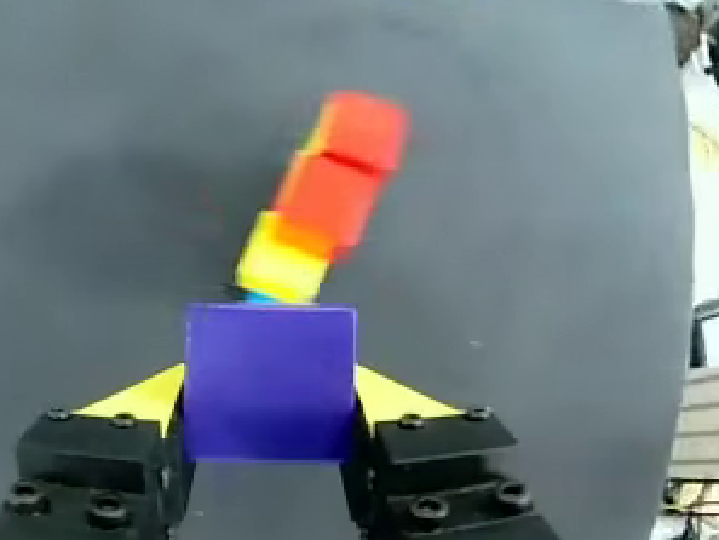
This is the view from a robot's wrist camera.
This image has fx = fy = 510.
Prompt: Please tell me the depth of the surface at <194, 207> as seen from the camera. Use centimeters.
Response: The depth is 29.5 centimeters.

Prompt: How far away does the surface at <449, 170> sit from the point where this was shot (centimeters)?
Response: Somewhere near 35.1 centimeters.

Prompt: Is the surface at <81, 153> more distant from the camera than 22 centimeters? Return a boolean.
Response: True

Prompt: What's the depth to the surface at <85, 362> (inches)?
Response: 10.1 inches.

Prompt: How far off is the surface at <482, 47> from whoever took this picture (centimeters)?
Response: Roughly 39.2 centimeters.

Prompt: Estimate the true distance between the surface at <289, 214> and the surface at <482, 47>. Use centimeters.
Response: Somewhere around 29.3 centimeters.

